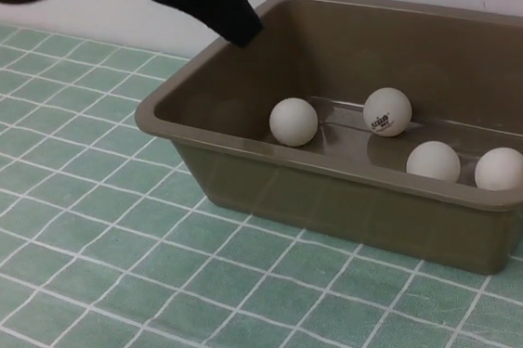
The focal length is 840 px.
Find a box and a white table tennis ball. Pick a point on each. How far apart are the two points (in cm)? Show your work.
Box: at (501, 76), depth ≈ 68.0 cm
White table tennis ball: at (385, 109), depth ≈ 69.5 cm
Offset across the image ≈ 9.5 cm
Depth offset = 69.5 - 68.0 = 1.5 cm
Total distance = √(offset across the image² + depth offset²) = √(9.5² + 1.5²) = 9.6 cm
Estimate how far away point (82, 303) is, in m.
0.60
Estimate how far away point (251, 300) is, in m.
0.58
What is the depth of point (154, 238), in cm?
64.9
